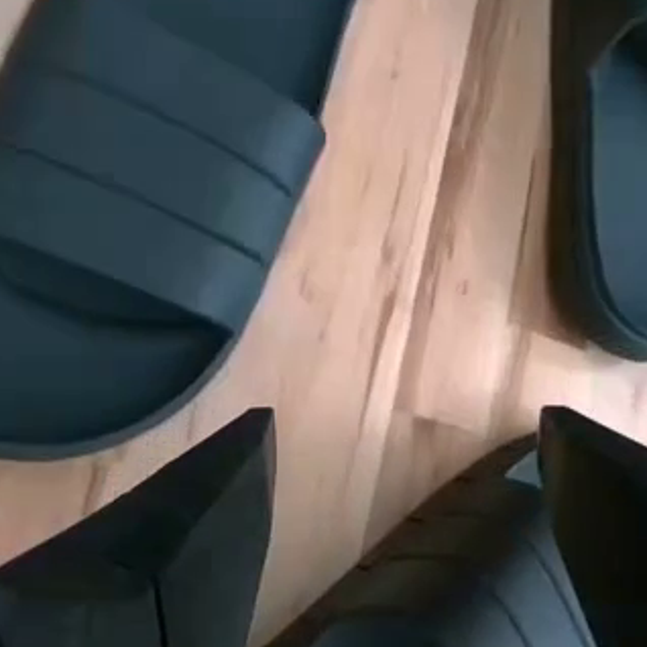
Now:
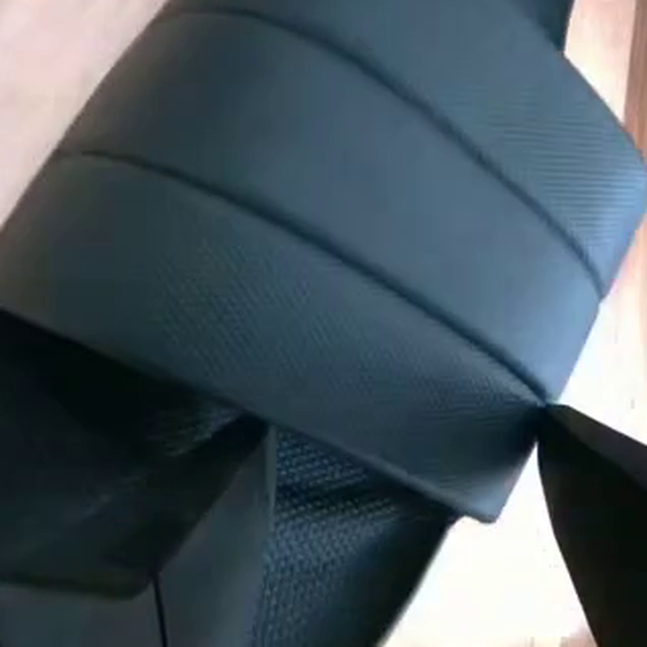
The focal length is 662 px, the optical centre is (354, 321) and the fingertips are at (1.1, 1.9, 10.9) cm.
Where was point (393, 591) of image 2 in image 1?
[194, 379]
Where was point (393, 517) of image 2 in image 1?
[190, 338]
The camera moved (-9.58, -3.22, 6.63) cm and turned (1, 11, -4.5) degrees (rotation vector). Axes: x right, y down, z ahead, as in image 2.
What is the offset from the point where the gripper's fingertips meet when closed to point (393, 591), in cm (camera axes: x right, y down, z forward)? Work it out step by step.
In image 1: (194, 379)
Lens distortion: small
With the camera's turn undone = (194, 379) rotated by (-1, -11, 4.5) degrees = (46, 376)
Disparity in x = 46 − 393 = -347 px
Pixels from centre = 46 − 354 = -308 px
Depth = (focal length × move right − pixels from centre × move ahead) / disparity = (662 × (-9.58) − (-308) × 6.63) / (-347) = (-6341.96 − (-2042.04)) / (-347) = -4299.92 / (-347) = 12.4 cm
Right of the camera = (x − centre x) × depth / focal length = (393 − 354) × 12.4 / 662 = 0.7 cm
Down from the camera = (y − centre y) × depth / focal length = (591 − 321) × 12.4 / 662 = 5.1 cm
Offset = (right, down, depth) − fingertips = (0.7, 5.1, 12.4) − (1.1, 1.9, 10.9) = (-0.4, 3.2, 1.5) cm
Between the fingers? no
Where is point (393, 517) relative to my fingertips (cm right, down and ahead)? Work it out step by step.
In image 1: (190, 338)
Lens distortion: small
With the camera's turn undone = (190, 338) rotated by (-1, -11, 4.5) degrees = (45, 332)
Disparity in x = 45 − 393 = -348 px
Pixels from centre = 45 − 354 = -309 px
Depth = (focal length × move right − pixels from centre × move ahead) / disparity = (662 × (-9.58) − (-309) × 6.63) / (-348) = (-6341.96 − (-2048.67)) / (-348) = -4293.29 / (-348) = 12.3 cm
Right of the camera = (x − centre x) × depth / focal length = (393 − 354) × 12.3 / 662 = 0.7 cm
Down from the camera = (y − centre y) × depth / focal length = (517 − 321) × 12.3 / 662 = 3.6 cm
Offset = (right, down, depth) − fingertips = (0.7, 3.6, 12.3) − (1.1, 1.9, 10.9) = (-0.4, 1.7, 1.4) cm
Between the fingers? no
